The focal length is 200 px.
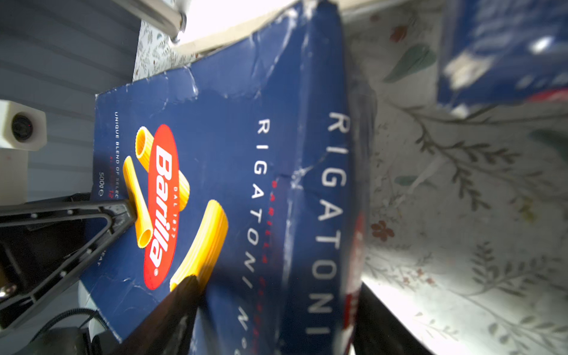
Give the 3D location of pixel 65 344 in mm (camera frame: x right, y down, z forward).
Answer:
(-294, 210, 259)

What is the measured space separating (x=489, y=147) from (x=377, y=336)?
0.123 meters

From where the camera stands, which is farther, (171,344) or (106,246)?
(106,246)

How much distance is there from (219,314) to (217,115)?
70 millimetres

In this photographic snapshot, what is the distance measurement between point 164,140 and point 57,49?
0.523 meters

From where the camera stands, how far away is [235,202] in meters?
0.069

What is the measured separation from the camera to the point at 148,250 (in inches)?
4.68

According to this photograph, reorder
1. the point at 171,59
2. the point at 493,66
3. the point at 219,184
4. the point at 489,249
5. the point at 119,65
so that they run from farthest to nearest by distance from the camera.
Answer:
the point at 119,65
the point at 171,59
the point at 489,249
the point at 219,184
the point at 493,66

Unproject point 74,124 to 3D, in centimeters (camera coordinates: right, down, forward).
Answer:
(-45.9, -10.8, 41.4)

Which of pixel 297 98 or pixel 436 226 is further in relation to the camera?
pixel 436 226

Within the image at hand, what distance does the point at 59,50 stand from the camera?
0.379 m

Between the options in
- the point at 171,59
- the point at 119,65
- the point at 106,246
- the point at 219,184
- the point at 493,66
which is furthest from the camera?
the point at 119,65

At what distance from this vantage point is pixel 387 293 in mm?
147

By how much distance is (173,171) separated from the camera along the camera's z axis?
0.102 m

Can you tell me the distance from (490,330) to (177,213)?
0.180 m

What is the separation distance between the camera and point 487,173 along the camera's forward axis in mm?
124

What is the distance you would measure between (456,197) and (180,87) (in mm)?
169

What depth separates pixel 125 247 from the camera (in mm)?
138

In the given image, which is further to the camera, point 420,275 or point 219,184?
point 420,275

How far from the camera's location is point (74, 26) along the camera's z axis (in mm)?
389

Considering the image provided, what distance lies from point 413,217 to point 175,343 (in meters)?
0.149

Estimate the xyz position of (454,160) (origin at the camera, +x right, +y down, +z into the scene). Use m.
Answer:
(0.107, -0.010, 0.132)

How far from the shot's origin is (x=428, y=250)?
137 millimetres
